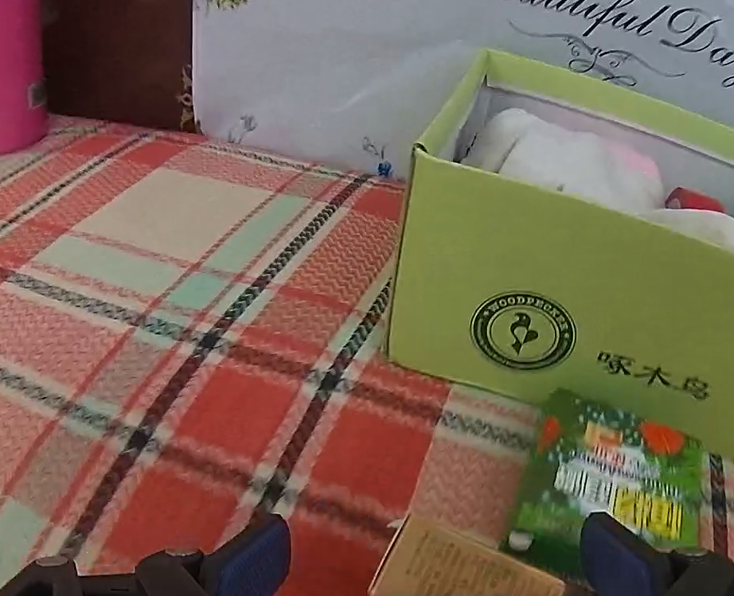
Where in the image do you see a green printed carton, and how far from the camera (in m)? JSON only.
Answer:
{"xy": [610, 475], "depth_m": 0.170}

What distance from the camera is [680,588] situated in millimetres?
74

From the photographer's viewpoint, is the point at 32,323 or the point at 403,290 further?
the point at 32,323

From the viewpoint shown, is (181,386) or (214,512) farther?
(181,386)

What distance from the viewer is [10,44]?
326mm

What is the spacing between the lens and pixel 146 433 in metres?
0.189

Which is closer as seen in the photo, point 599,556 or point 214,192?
point 599,556

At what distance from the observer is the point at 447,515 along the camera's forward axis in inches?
6.92

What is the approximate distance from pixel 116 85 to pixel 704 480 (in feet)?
1.425

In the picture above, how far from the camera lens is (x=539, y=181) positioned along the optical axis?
0.208 m

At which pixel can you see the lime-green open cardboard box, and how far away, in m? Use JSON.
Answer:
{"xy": [681, 350], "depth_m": 0.179}

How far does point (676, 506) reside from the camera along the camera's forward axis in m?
0.161

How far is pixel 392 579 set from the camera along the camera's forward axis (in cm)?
13.5

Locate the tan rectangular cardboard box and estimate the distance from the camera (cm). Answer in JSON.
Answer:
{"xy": [489, 593], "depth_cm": 13.3}

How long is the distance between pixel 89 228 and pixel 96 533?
0.171 meters

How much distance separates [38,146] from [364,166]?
23.4 cm

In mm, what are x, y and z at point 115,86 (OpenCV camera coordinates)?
(-186, -159, 390)

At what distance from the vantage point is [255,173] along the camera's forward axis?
1.105 ft

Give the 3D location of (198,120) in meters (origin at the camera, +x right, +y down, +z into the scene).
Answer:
(-0.117, -0.124, 0.386)

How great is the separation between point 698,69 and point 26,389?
1.143 feet
